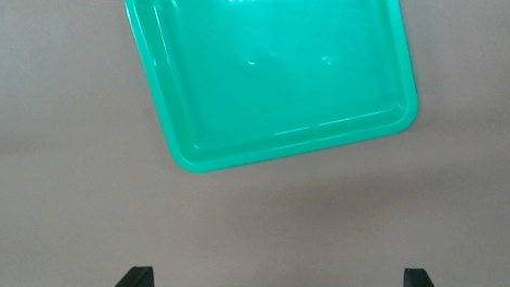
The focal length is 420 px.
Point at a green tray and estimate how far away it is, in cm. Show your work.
Pixel: (271, 39)
Opposite edges: (149, 84), (400, 17)
Apparent size = sqrt((400 - 149)^2 + (84 - 17)^2) = 260 px
Real size: about 33.2 cm
Depth = focal length * real size / apparent size = 420 * 33.2 / 260 = 53.6 cm
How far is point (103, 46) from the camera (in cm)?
58.6
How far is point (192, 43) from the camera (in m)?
0.568
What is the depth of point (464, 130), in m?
0.559
